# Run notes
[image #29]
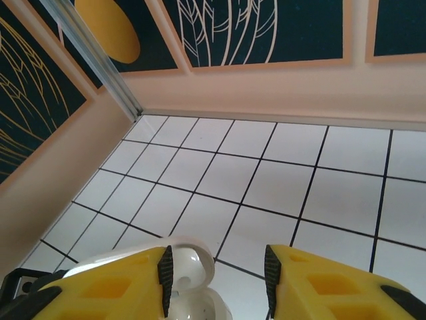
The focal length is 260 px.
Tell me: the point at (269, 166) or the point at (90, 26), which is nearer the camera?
The point at (269, 166).
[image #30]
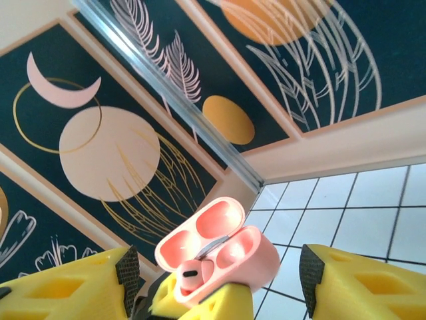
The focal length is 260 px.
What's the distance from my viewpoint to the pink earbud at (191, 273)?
0.138 meters.
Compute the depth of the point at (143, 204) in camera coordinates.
0.707 meters.
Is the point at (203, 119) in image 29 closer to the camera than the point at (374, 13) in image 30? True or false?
False.
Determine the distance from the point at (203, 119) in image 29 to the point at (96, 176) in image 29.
0.299 meters.
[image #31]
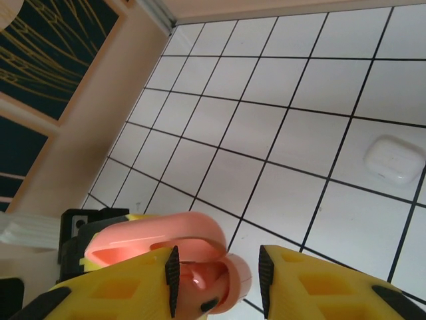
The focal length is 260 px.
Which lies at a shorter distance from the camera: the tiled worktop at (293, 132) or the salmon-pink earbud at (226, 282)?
The salmon-pink earbud.
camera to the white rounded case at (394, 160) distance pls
0.316 meters.
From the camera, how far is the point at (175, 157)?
0.533 meters.
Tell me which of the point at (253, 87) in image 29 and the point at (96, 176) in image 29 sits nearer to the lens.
The point at (253, 87) in image 29.
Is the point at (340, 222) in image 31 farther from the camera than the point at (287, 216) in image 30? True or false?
False.
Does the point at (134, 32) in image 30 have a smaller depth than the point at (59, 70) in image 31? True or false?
False.
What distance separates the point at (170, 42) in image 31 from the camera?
0.699 meters.
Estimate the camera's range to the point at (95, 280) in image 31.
0.067 meters.
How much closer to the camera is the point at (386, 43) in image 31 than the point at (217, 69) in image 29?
0.164 meters.
